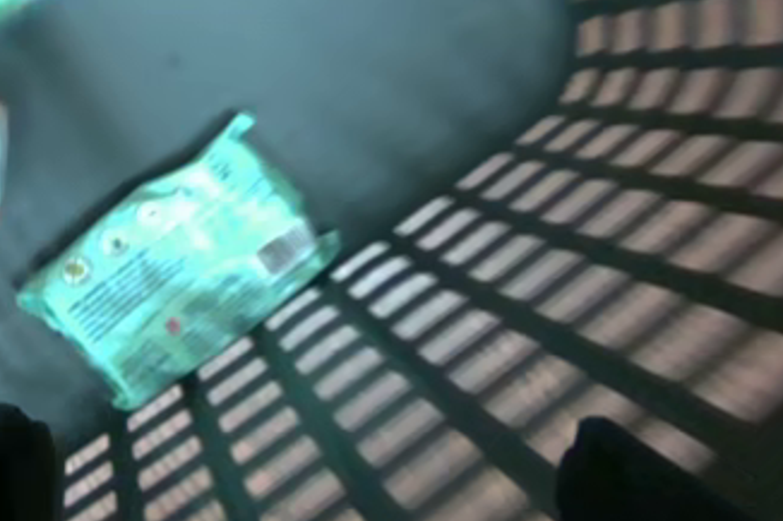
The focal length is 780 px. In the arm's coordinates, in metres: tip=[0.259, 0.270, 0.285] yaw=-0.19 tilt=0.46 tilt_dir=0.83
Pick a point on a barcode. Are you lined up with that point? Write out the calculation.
Barcode: pixel (291, 246)
Going straight down, the gripper lands at: (149, 218)
Gap right in the image ≈ 0.063 m
Gap up in the image ≈ -0.013 m
Image right, in the arm's axes = (cos(yaw), sin(yaw)) = (cos(-0.19), sin(-0.19)) = (0.982, -0.189)
Image up, in the arm's axes = (-sin(yaw), cos(yaw)) = (0.189, 0.982)
Move = gap right · image right + gap up · image up = 0.063 · (0.982, -0.189) + (-0.013) · (0.189, 0.982) = (0.059, -0.025) m
Target = tip + move = (0.259, 0.270) + (0.059, -0.025) = (0.318, 0.245) m
Distance to move = √(0.059² + (-0.025)²) = 0.064 m
Lined up (within 0.02 m)? 0.064 ≥ 0.02, so no
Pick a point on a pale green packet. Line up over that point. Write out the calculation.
Pale green packet: pixel (207, 248)
Going straight down, the gripper lands at: (149, 218)
Gap right in the image ≈ 0.025 m
Gap up in the image ≈ -0.014 m
Image right, in the arm's axes = (cos(yaw), sin(yaw)) = (cos(-0.19), sin(-0.19)) = (0.982, -0.189)
Image up, in the arm's axes = (-sin(yaw), cos(yaw)) = (0.189, 0.982)
Move = gap right · image right + gap up · image up = 0.025 · (0.982, -0.189) + (-0.014) · (0.189, 0.982) = (0.022, -0.018) m
Target = tip + move = (0.259, 0.270) + (0.022, -0.018) = (0.281, 0.252) m
Distance to move = √(0.022² + (-0.018)²) = 0.028 m
Lined up before moving (within 0.02 m)? 0.028 ≥ 0.02, so no
